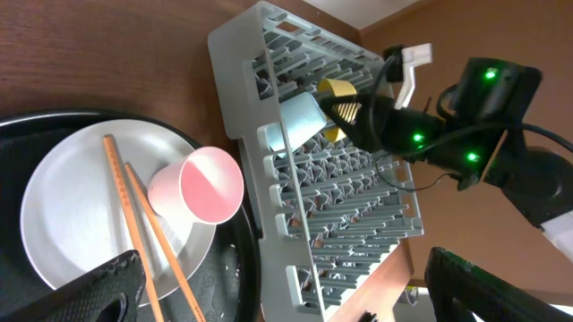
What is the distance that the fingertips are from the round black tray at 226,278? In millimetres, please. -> 318 millimetres
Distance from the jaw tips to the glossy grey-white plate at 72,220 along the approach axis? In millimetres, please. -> 141 millimetres
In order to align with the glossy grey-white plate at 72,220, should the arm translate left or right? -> left
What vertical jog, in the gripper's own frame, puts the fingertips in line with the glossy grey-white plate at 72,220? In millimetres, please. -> down by 92 millimetres
